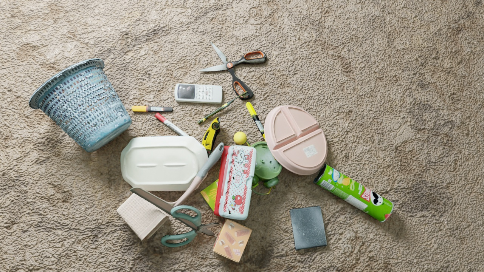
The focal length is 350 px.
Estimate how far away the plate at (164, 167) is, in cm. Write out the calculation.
Opposite edges: (120, 158), (208, 158)
Physical size parallel to the image plane ≈ 25.1 cm
Size in pixels = 208 − 120 = 88 px
Distance = focal length × physical size / size in pixels = 350 × 25.1 / 88 = 99.8 cm
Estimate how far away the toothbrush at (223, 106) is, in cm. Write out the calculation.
Opposite edges: (197, 122), (247, 92)
Physical size parallel to the image plane ≈ 18.4 cm
Size in pixels = √((247 − 197)² + (122 − 92)²) = 58 px
Distance = focal length × physical size / size in pixels = 350 × 18.4 / 58 = 111.0 cm
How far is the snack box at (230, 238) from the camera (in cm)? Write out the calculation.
Opposite edges: (239, 223), (224, 257)
Physical size parallel to the image plane ≈ 10.3 cm
Size in pixels = √((239 − 224)² + (257 − 223)²) = 37 px
Distance = focal length × physical size / size in pixels = 350 × 10.3 / 37 = 97.4 cm
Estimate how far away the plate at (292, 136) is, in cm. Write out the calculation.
Opposite edges: (295, 106), (295, 173)
Physical size parallel to the image plane ≈ 20.3 cm
Size in pixels = 173 − 106 = 67 px
Distance = focal length × physical size / size in pixels = 350 × 20.3 / 67 = 106.0 cm
